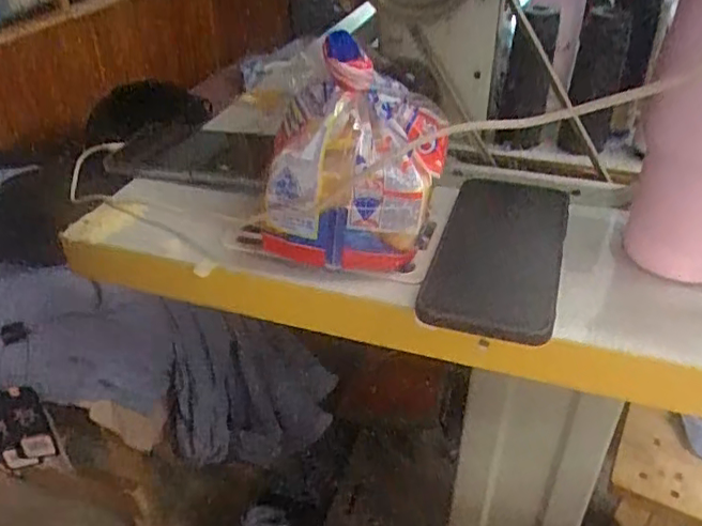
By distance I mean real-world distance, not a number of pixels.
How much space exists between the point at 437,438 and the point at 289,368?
33.8 centimetres

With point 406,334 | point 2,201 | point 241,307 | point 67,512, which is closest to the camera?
point 406,334

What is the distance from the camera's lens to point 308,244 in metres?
0.410

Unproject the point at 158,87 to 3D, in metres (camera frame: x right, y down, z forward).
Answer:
(-0.291, -0.267, 0.970)

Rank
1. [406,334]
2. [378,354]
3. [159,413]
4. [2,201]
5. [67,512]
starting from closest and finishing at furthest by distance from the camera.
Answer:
[406,334] → [2,201] → [159,413] → [378,354] → [67,512]

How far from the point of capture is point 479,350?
0.389 meters

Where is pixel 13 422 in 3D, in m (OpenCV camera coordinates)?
(-0.402, 0.191, 0.763)

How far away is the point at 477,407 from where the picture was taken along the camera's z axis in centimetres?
55.0

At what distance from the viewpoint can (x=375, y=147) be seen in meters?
0.391

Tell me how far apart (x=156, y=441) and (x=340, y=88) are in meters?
0.635

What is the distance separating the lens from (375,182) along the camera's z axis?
37.9 centimetres

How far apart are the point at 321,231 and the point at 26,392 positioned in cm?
50.7

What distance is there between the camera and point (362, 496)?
108.7cm

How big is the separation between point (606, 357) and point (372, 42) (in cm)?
37.2

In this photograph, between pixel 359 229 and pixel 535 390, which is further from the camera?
pixel 535 390

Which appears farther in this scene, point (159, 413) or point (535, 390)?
point (159, 413)

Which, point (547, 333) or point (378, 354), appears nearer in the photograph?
point (547, 333)

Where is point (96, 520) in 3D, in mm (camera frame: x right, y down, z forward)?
(-410, 415, 1034)

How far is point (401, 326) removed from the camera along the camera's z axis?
15.41 inches

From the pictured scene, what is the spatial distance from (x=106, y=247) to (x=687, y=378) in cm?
37.2

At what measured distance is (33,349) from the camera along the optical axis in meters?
0.702

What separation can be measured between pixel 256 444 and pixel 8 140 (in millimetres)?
624

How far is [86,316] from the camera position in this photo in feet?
2.298
